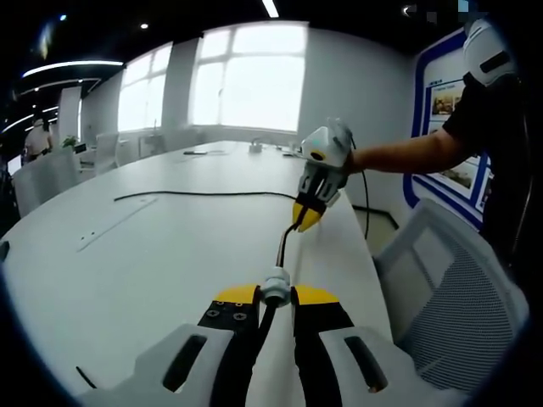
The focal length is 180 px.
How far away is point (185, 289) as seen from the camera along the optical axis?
0.211 m

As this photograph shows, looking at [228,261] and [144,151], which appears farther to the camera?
[144,151]

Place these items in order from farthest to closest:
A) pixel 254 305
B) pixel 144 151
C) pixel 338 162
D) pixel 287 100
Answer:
pixel 144 151 > pixel 287 100 > pixel 338 162 > pixel 254 305

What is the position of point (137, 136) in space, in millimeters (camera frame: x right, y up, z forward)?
(-2600, 1306, 2487)

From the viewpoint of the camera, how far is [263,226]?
1.285 feet

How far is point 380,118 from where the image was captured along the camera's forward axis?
5.937 feet

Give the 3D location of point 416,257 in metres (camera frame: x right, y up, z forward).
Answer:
(0.249, -0.093, 0.234)

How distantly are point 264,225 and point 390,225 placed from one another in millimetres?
2394

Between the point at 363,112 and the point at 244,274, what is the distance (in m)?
2.347

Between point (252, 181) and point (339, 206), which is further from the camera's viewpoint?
point (252, 181)

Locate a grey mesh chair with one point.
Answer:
(458, 296)

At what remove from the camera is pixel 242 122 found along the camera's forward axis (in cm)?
236.3

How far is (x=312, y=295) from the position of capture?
9.3cm

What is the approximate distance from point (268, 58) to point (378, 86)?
1535 mm

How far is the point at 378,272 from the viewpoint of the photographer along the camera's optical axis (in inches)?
11.89

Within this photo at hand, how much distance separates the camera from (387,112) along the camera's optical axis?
68.77 inches

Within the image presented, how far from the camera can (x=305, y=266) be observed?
28.8 cm

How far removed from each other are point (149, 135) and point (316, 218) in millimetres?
3443
